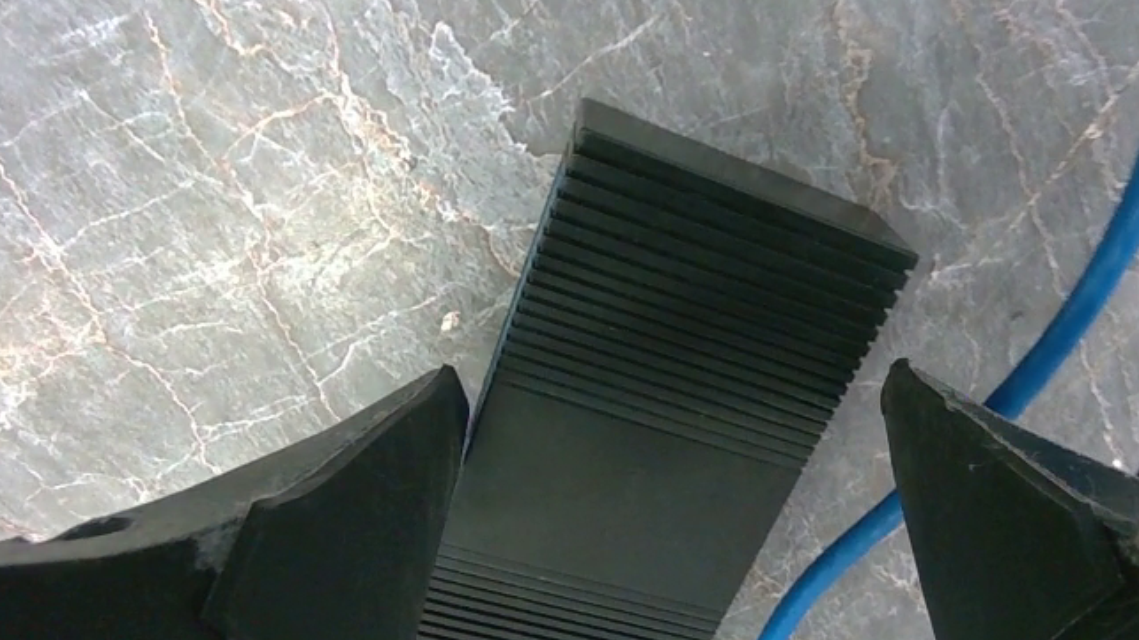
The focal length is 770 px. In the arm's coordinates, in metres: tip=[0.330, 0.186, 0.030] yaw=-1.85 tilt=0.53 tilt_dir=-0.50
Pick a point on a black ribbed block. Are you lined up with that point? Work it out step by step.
Black ribbed block: at (714, 277)
Spot straight below the gripper: (673, 383)
Gap right in the picture ≈ 0.007 m
Gap up in the picture ≈ 0.023 m
Picture right, in the arm's axes = (cos(yaw), sin(yaw)) = (cos(-1.85), sin(-1.85)) = (-0.276, -0.961)
Picture up, in the arm's axes = (-sin(yaw), cos(yaw)) = (0.961, -0.276)
Move = gap right × picture right + gap up × picture up = 0.007 × (-0.276, -0.961) + 0.023 × (0.961, -0.276) = (0.020, -0.013) m
Goal = tip + move = (0.330, 0.186) + (0.020, -0.013) = (0.350, 0.173) m
Length of the move = √(0.020² + (-0.013)²) = 0.024 m
Lined up (within 0.02 m)? 0.024 ≥ 0.02, so no
